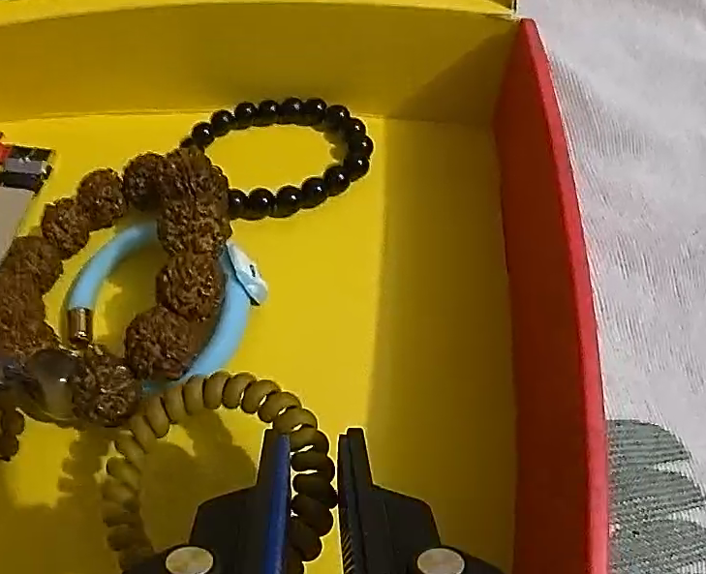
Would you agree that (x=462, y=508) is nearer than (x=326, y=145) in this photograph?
Yes

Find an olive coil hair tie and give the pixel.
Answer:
(216, 424)

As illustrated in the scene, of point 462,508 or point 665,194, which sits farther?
point 665,194

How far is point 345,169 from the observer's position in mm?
206

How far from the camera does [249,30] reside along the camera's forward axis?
0.20 metres

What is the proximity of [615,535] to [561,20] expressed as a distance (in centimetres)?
23.0

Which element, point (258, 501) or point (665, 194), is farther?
point (665, 194)

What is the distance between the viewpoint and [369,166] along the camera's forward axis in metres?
0.22

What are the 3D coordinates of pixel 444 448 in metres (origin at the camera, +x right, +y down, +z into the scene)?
(0.026, 0.045, 0.163)

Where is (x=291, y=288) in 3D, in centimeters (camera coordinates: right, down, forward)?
(-1.9, 0.1, 19.0)

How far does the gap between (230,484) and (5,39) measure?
0.20 meters

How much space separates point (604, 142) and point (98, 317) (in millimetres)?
204

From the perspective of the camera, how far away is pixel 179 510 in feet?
0.50

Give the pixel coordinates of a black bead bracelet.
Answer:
(313, 152)

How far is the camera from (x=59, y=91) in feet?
0.75

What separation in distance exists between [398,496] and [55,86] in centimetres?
22.3

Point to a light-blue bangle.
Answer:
[216, 336]

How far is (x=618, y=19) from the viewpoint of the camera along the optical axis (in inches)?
10.45

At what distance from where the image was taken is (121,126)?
23.3cm

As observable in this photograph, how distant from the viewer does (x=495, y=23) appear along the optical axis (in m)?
0.19
